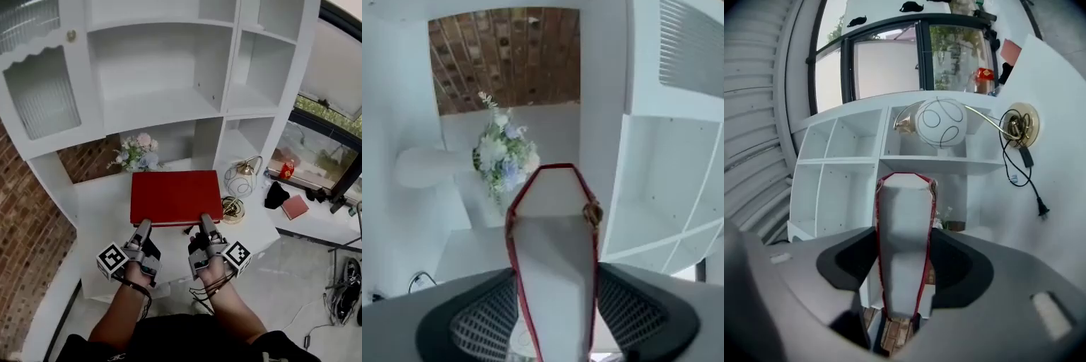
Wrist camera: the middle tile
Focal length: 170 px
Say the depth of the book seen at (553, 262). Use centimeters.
8.9 centimeters.
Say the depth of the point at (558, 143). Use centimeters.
99.0 centimeters.
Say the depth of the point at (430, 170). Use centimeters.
37.2 centimeters.
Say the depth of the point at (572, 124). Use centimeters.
101.5 centimeters.
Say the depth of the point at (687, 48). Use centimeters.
22.7 centimeters.
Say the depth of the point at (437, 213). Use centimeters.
53.8 centimeters.
